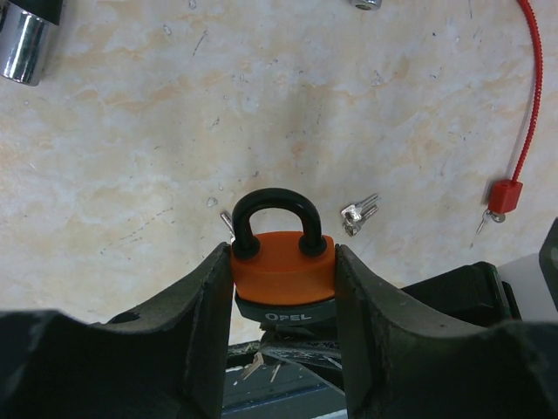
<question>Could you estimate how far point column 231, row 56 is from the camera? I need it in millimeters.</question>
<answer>245mm</answer>
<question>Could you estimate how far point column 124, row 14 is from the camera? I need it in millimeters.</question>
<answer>215mm</answer>
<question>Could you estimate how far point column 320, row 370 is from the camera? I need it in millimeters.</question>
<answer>206mm</answer>
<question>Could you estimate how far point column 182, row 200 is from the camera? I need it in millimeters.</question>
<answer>278mm</answer>
